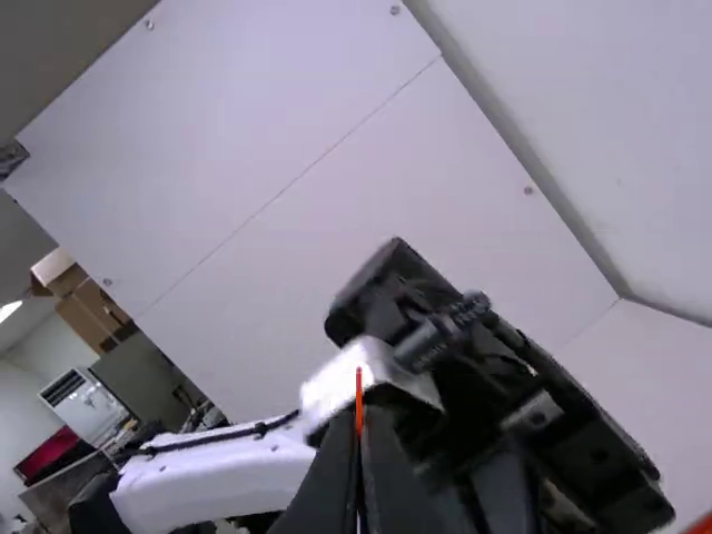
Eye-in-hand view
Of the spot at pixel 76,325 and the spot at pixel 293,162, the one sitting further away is the spot at pixel 76,325.
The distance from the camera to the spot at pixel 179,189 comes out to 810 millimeters.
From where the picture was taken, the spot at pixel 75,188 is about 801 millimeters away.
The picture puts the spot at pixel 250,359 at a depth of 867 millimeters.
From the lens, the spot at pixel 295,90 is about 795 millimeters away.
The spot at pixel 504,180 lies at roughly 846 millimeters from the camera.
